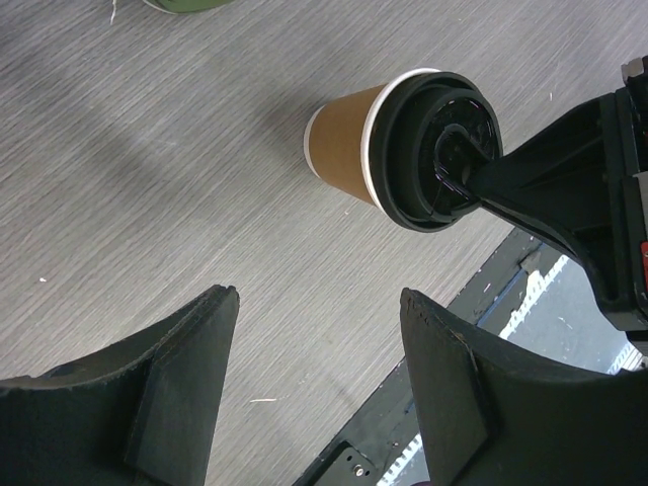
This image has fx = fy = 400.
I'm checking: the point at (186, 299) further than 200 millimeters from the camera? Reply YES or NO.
YES
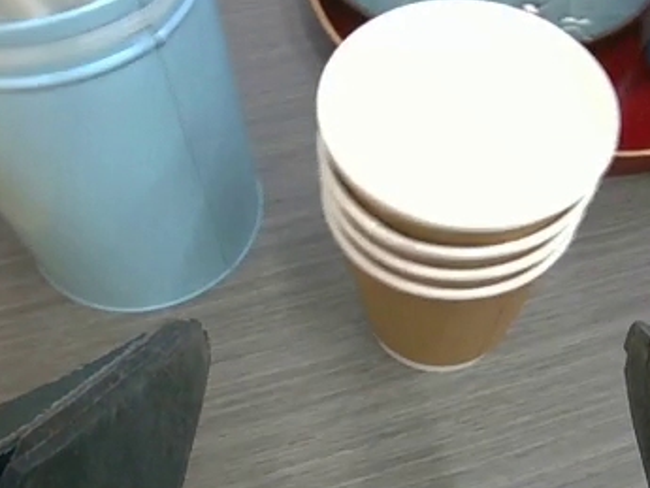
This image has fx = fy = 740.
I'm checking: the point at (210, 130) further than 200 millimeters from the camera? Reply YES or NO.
YES
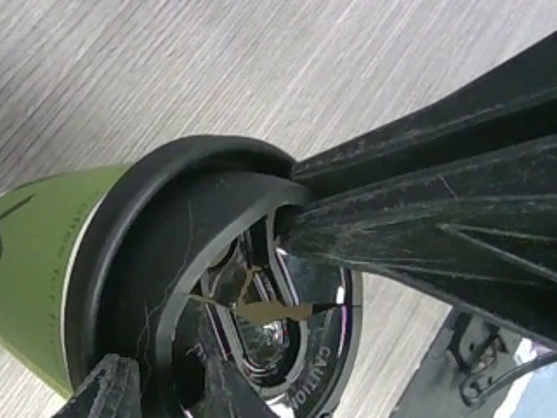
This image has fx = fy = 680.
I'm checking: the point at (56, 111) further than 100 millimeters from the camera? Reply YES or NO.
YES
